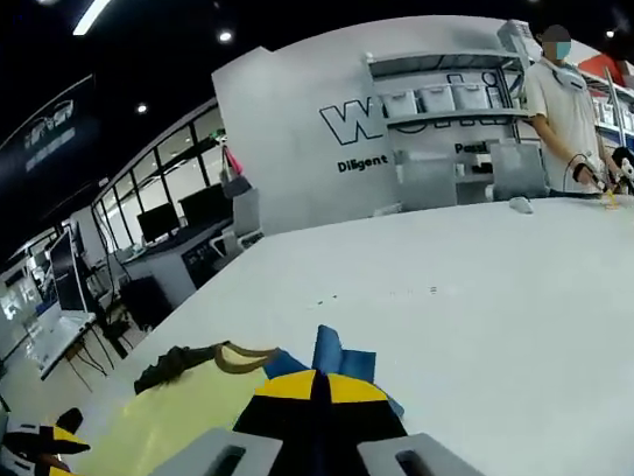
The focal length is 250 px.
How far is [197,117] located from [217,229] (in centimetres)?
216.1

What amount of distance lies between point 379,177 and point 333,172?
49.5 cm

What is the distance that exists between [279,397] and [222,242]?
2456 mm

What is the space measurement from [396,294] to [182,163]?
4233 millimetres

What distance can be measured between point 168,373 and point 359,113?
2668 millimetres

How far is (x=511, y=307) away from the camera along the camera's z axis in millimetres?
304

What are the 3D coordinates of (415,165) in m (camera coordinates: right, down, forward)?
(0.765, -0.583, 1.767)

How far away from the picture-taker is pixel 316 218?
2830 millimetres

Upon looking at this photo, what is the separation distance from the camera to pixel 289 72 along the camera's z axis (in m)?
2.33

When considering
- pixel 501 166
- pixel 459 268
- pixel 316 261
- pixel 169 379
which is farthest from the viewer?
pixel 501 166

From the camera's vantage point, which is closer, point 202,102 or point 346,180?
point 346,180

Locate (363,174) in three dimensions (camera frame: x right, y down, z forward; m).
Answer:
(0.494, -0.691, 2.573)

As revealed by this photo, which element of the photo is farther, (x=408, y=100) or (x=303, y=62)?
(x=303, y=62)

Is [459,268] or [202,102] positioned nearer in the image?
[459,268]

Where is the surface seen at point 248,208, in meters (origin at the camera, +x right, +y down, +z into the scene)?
(-0.631, -0.283, 2.226)

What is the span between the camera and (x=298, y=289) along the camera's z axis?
22.83 inches

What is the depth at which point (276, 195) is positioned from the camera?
2.83 meters

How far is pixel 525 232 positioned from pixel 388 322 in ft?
1.70

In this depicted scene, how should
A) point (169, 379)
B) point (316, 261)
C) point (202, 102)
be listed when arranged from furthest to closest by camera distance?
1. point (202, 102)
2. point (316, 261)
3. point (169, 379)

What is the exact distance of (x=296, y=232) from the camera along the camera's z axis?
1.11 metres

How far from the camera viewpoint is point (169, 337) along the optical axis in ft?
1.64

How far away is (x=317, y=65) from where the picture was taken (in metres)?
2.25

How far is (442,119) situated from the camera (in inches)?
79.64
